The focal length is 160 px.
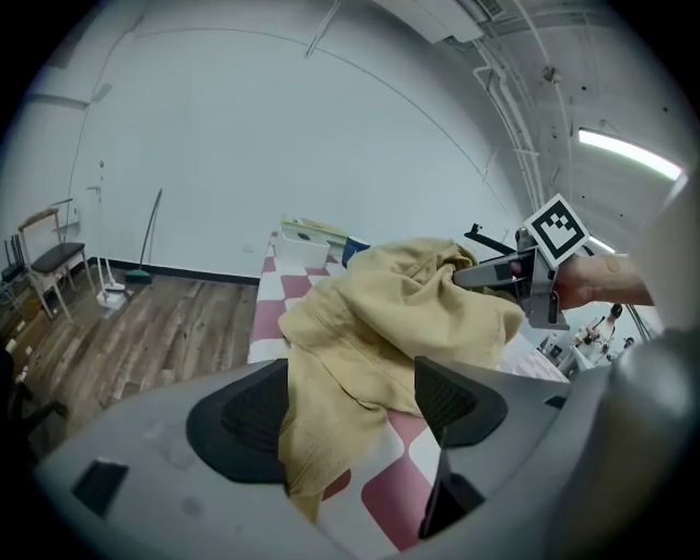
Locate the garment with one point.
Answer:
(405, 317)

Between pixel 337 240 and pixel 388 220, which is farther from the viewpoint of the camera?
pixel 388 220

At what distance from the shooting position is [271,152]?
96.3 cm

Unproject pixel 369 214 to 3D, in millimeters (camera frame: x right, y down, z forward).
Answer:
(157, -627, 1536)

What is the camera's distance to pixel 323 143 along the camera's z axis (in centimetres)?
106.4

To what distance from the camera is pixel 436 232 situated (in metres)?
1.988

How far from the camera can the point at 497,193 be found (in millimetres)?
2108

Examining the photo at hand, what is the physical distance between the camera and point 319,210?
133.9 cm

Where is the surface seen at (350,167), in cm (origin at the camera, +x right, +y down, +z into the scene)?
(-2.0, -94.4, 124.2)

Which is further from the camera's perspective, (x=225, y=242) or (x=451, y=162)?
(x=451, y=162)

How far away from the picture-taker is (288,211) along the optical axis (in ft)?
4.073

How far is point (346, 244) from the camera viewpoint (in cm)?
49.9

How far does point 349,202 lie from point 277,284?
1305 millimetres

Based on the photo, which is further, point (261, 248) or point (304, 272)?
point (261, 248)

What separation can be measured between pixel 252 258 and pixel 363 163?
127.3cm

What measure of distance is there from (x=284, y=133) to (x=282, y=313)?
1366mm

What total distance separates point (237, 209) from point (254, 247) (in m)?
0.340

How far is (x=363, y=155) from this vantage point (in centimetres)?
122.3
